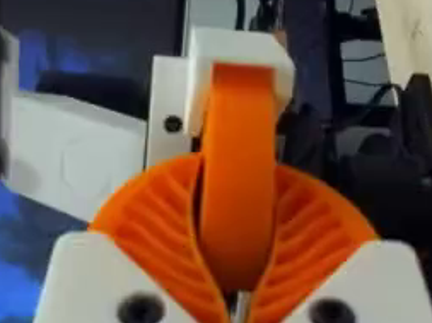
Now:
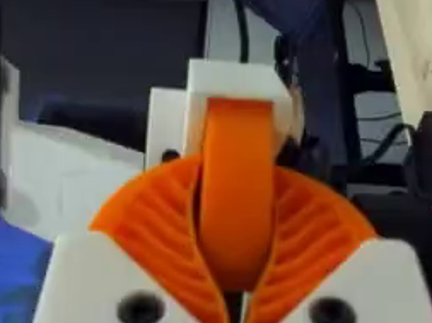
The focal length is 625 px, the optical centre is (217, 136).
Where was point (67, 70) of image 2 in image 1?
[46, 7]
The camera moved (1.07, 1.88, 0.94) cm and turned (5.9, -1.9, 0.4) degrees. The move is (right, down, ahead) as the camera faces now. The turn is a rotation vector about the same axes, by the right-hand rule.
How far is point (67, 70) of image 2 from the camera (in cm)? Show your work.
In image 1: (46, 7)
Lens distortion: small
With the camera's turn undone = (46, 7) rotated by (-5.9, 1.9, -0.4) degrees = (70, 75)
Shift in y = 75 - 70 = 5 px, too small to triangulate
Estimated depth ≈ 269.9 cm
